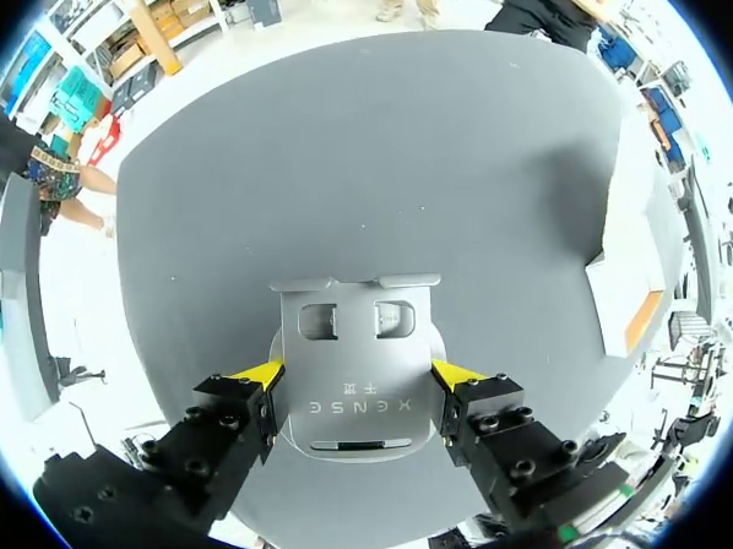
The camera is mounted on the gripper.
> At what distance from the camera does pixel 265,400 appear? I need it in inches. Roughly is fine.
Roughly 3 inches
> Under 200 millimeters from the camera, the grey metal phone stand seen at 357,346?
Yep
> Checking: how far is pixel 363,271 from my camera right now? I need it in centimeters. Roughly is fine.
Roughly 24 centimeters
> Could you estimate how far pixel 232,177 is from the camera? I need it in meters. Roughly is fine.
Roughly 0.24 meters
